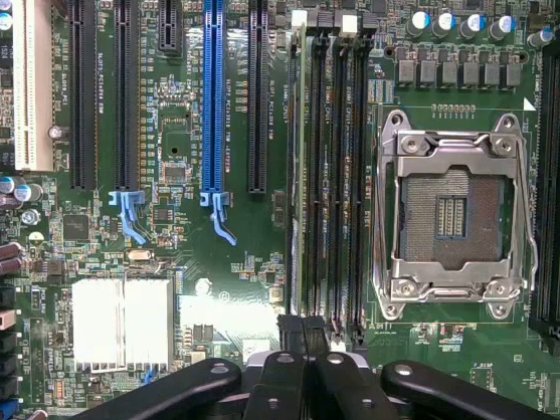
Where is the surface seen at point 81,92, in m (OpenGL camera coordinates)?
(-0.091, 0.054, -0.182)

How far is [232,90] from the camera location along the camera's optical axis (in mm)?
188

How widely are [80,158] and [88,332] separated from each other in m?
0.081

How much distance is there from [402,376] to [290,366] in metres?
0.029

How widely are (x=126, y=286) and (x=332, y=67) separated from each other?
0.465 feet

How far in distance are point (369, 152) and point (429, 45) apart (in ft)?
0.195

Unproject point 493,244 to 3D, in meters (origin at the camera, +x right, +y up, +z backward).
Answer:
(0.105, -0.017, -0.193)

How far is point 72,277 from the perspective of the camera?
19.3 cm

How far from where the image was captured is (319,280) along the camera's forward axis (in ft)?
0.634

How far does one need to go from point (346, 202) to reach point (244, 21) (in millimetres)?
99

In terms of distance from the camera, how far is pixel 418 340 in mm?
198

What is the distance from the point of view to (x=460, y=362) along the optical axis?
20.0 cm

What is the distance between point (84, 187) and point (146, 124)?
1.61 inches

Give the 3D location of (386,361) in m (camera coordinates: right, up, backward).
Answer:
(0.054, -0.076, -0.199)

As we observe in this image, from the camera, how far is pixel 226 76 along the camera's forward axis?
0.188 metres

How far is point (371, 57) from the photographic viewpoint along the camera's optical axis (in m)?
0.189

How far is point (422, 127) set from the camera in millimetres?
191

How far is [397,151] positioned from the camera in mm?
187
